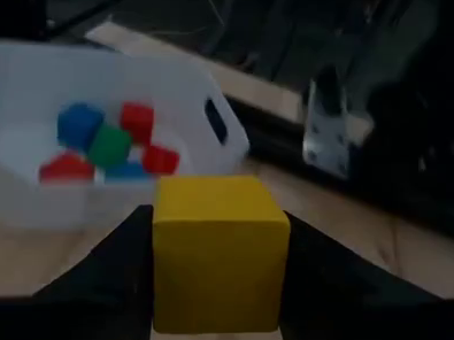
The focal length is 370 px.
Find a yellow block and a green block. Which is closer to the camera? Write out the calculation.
Yellow block: pixel (221, 222), depth: about 7.7 cm
Green block: pixel (108, 149), depth: about 31.6 cm
Comparison: 7.7 < 31.6
Closer to the camera: yellow block
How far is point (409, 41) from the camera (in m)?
3.44
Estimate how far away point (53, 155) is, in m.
0.32
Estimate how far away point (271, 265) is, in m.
0.08
